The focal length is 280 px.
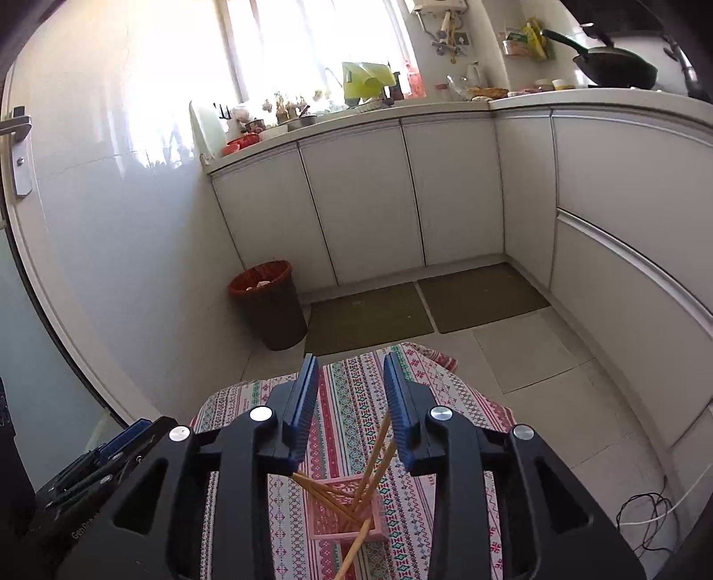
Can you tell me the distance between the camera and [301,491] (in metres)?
0.339

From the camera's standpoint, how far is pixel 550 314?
2.801 feet

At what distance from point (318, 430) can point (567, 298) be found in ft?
2.844

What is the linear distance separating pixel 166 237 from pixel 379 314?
0.858 meters

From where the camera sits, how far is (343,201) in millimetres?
1054

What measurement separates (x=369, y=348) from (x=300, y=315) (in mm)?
316

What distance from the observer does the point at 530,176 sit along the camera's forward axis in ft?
2.520

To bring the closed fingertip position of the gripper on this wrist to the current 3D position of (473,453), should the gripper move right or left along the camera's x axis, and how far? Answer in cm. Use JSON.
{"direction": "right", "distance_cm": 3.2}

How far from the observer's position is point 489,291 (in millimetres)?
1076

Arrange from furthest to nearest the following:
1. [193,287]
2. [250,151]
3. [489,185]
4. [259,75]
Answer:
1. [259,75]
2. [489,185]
3. [250,151]
4. [193,287]

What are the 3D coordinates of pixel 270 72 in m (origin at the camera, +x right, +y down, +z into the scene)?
(-0.500, -1.359, 1.216)

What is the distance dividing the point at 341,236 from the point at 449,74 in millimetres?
1211

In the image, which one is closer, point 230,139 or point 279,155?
point 279,155

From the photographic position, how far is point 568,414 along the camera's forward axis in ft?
1.700

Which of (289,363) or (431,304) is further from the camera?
(431,304)

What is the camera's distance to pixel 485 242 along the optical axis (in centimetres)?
114.8

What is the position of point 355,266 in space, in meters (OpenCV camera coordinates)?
(0.017, -0.124, 1.210)

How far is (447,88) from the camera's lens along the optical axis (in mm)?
1170

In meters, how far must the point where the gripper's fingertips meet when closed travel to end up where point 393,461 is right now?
0.320

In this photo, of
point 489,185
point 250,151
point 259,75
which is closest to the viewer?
point 250,151

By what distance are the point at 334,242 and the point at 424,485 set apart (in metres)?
0.985

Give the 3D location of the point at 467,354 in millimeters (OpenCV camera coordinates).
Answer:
(380, 195, 836)

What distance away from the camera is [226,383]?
0.863m

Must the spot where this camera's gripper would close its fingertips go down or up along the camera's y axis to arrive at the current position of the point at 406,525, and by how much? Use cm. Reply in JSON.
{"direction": "down", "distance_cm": 27.0}

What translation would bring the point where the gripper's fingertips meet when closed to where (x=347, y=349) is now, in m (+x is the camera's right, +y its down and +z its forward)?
(-0.016, 0.165, 0.874)

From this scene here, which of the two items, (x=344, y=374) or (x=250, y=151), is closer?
(x=344, y=374)

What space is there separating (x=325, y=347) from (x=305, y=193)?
61.0cm
